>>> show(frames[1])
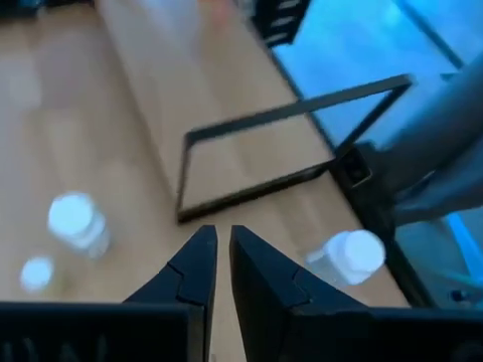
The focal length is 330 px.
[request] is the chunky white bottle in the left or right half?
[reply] Right.
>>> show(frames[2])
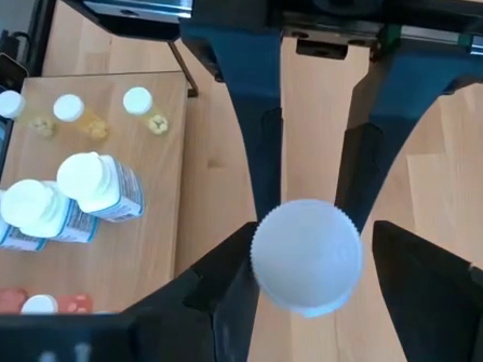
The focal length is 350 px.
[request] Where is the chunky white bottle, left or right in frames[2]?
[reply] Left.
